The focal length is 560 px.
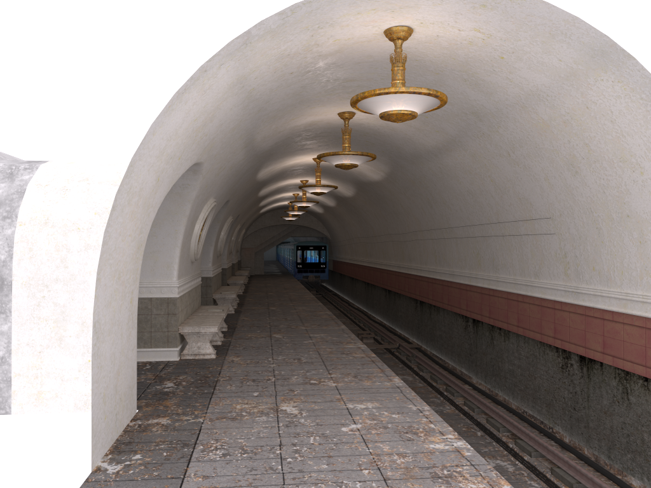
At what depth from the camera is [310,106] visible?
28.3 feet

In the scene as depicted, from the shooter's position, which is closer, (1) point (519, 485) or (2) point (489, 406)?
(1) point (519, 485)

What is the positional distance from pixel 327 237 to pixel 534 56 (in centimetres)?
2845

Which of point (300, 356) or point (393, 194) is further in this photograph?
point (393, 194)

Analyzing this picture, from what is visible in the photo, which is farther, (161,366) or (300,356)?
(300,356)

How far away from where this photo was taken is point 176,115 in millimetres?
4913

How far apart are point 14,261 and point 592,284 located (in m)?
6.90

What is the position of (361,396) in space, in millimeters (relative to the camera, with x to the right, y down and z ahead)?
(420, 1788, 6593)

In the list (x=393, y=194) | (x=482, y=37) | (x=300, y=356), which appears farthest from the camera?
(x=393, y=194)

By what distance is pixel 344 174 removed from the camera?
1640cm

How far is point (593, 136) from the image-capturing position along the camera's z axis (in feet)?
20.5

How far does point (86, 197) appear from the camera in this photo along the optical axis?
246 inches

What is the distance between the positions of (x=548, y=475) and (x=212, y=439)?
4270 millimetres

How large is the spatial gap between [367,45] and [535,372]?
233 inches

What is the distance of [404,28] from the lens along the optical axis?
5745mm

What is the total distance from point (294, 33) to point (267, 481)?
3.89 meters

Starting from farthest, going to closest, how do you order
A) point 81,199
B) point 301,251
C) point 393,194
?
point 301,251
point 393,194
point 81,199

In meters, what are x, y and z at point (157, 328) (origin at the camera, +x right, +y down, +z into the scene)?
(-2.59, 1.30, 8.67)

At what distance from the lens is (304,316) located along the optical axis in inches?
562

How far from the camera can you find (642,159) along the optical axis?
227 inches

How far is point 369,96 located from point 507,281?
18.1 feet

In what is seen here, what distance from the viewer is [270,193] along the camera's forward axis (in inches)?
829

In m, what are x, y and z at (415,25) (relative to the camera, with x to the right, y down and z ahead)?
(0.92, -2.22, 5.74)
